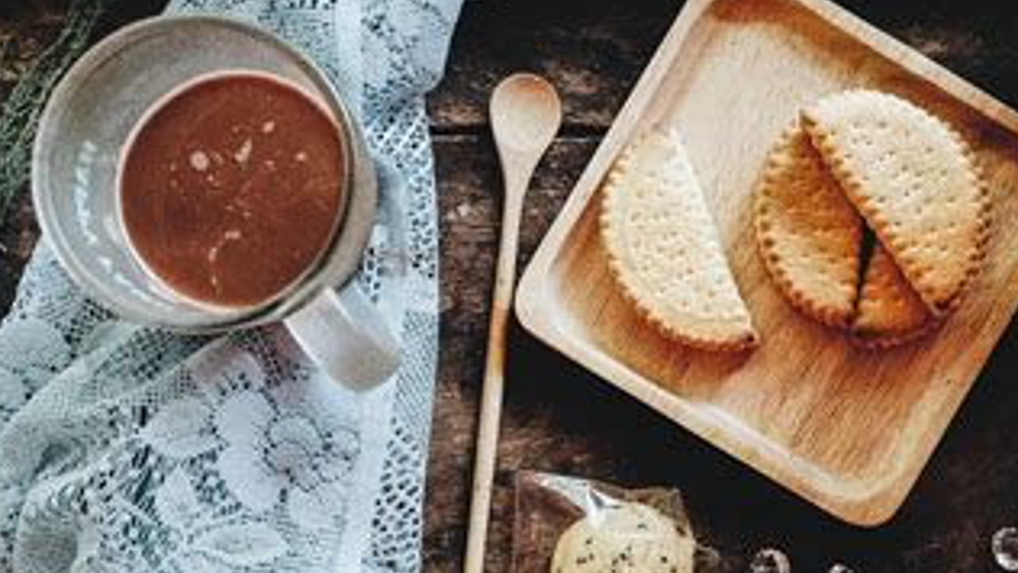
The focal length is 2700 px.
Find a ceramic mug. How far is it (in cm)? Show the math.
Pixel: (95, 191)
Opposite edges: (69, 72), (394, 368)
Size in the image = √((394 - 69)² + (368 - 72)²) = 440 px
Physical size ≈ 12.9 cm
Depth = focal length · physical size / size in the image = 2700 · 12.9 / 440 = 79.2 cm
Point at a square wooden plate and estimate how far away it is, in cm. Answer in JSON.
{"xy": [794, 362], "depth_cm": 84.9}
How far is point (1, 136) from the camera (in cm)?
84.2
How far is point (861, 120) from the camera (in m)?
0.831
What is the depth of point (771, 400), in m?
0.848
